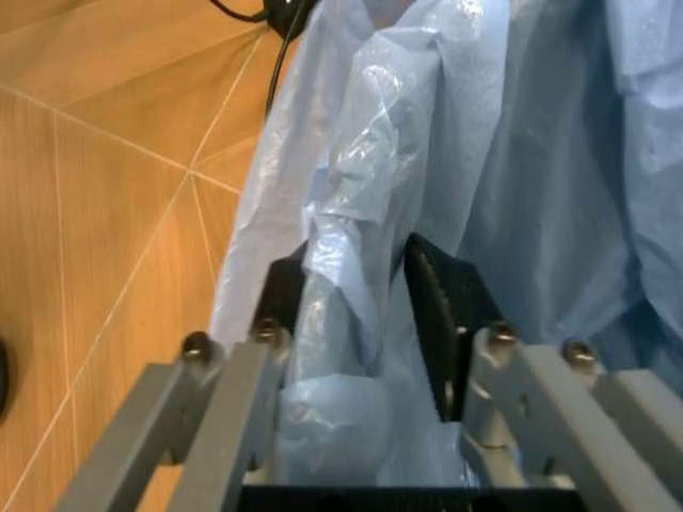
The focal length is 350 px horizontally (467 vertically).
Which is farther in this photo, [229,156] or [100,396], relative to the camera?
[229,156]

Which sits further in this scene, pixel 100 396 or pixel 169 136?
pixel 169 136

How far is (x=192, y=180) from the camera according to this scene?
0.35 metres

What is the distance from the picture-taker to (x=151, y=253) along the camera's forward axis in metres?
0.33

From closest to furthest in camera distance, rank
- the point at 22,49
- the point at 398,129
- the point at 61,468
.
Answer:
1. the point at 398,129
2. the point at 61,468
3. the point at 22,49

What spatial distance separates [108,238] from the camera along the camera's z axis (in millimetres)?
337

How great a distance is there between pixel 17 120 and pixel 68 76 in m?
0.07

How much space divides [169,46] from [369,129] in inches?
16.29

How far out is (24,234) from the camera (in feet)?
1.12

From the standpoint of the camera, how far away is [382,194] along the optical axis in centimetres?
11.0

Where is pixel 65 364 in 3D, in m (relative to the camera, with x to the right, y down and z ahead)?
(-0.239, 0.067, 0.300)

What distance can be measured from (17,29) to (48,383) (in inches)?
14.62

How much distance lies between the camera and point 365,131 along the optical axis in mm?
111

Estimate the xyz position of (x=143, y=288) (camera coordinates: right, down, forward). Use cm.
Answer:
(-18.0, 1.9, 31.9)

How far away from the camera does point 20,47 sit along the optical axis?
1.410 feet

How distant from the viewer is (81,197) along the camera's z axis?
354 millimetres

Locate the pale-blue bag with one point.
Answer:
(353, 266)
